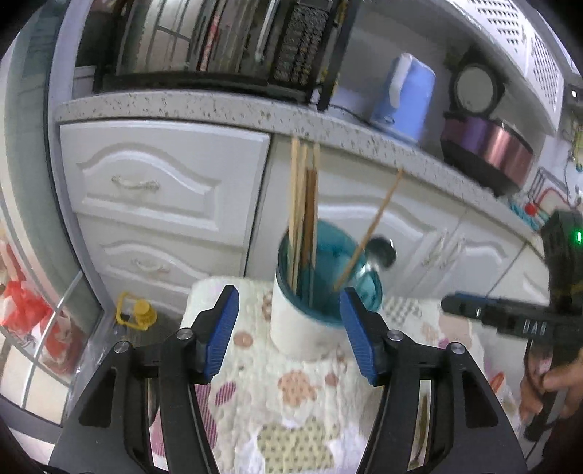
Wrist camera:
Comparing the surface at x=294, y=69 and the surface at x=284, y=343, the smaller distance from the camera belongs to the surface at x=284, y=343.
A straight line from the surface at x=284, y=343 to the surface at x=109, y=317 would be 73.7 centimetres long.
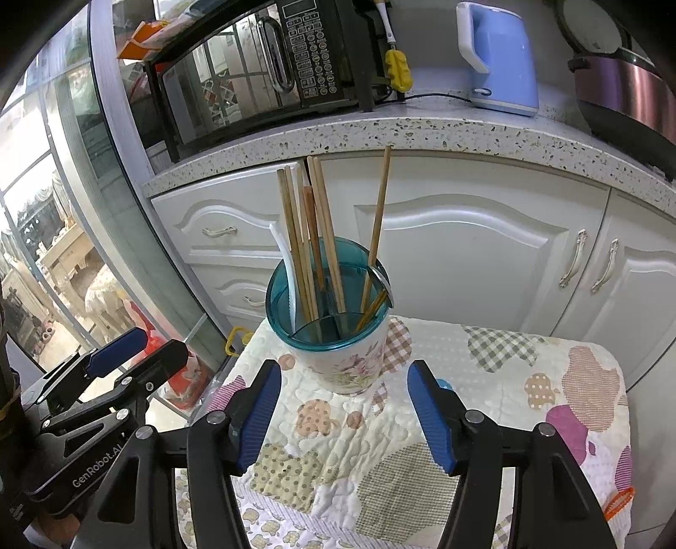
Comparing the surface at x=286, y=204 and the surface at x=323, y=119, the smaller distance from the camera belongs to the surface at x=286, y=204.
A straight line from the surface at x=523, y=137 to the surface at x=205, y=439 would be 34.8 centimetres long.
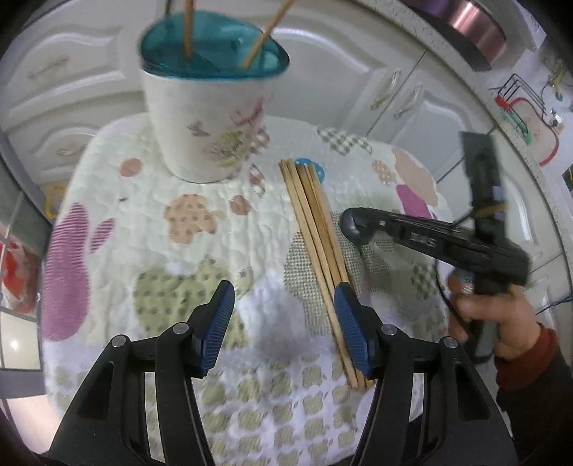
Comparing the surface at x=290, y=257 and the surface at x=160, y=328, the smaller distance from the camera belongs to the surface at x=160, y=328.
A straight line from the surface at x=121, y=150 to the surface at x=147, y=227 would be 11.1 centimetres long.
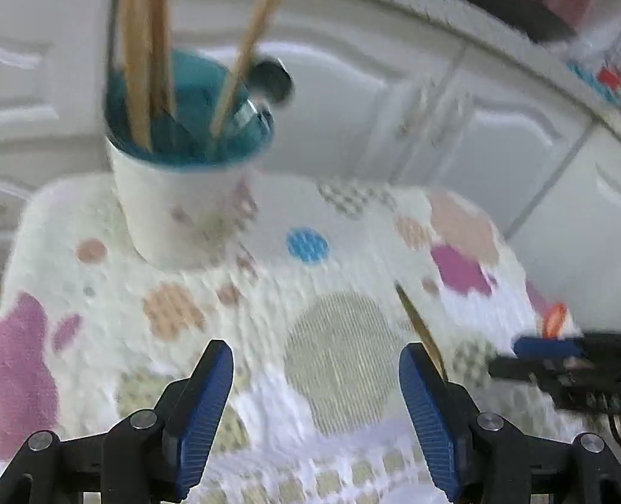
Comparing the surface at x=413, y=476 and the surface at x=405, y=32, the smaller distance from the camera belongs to the surface at x=413, y=476.
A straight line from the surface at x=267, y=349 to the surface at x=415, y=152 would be 42.9 centimetres long.
